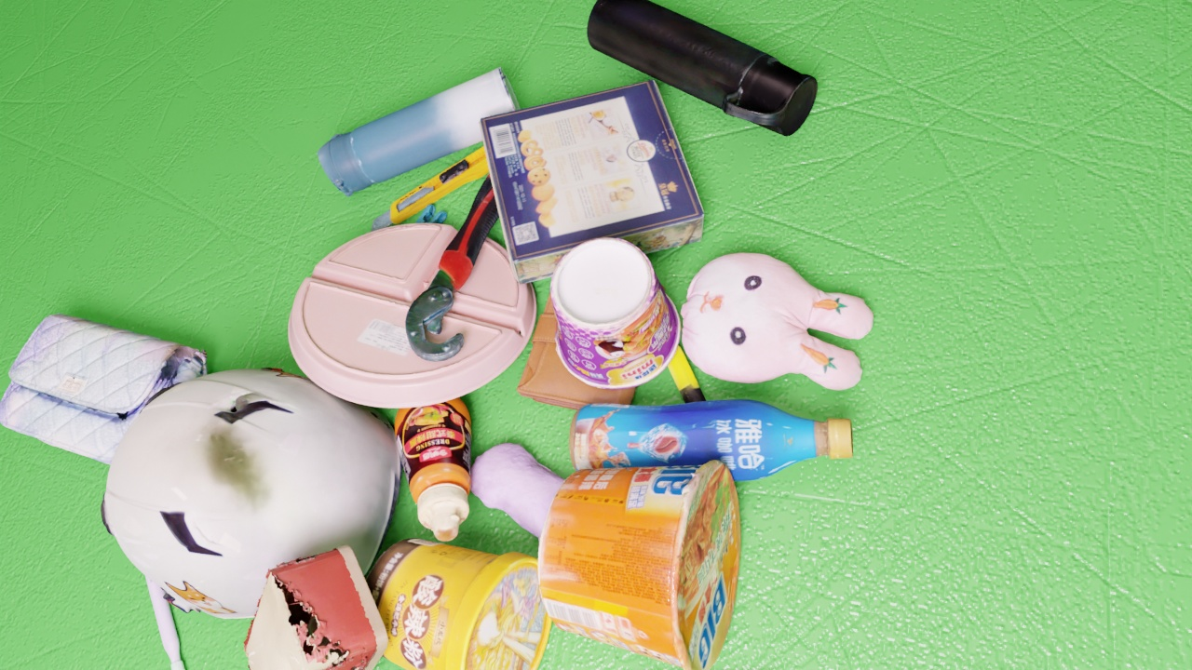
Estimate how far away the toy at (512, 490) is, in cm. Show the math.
Opposite edges: (475, 459), (551, 506)
Actual size across the view ≈ 7.6 cm
Size in the image = sqrt((551 - 475)^2 + (506 - 459)^2) = 89 px
Focal length ≈ 850 px
Distance = focal length * actual size / size in the image = 850 * 7.6 / 89 = 72.6 cm
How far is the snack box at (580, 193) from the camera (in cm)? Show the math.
Opposite edges: (496, 207), (686, 162)
Actual size across the view ≈ 18.8 cm
Size in the image = sqrt((686 - 496)^2 + (207 - 162)^2) = 195 px
Distance = focal length * actual size / size in the image = 850 * 18.8 / 195 = 81.9 cm
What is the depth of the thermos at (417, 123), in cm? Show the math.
Opposite edges: (326, 173), (513, 95)
Actual size across the view ≈ 21.5 cm
Size in the image = sqrt((513 - 326)^2 + (173 - 95)^2) = 203 px
Distance = focal length * actual size / size in the image = 850 * 21.5 / 203 = 90.0 cm
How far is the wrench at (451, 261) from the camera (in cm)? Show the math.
Opposite edges: (485, 177), (434, 361)
Actual size across the view ≈ 18.1 cm
Size in the image = sqrt((485 - 434)^2 + (361 - 177)^2) = 191 px
Distance = focal length * actual size / size in the image = 850 * 18.1 / 191 = 80.5 cm
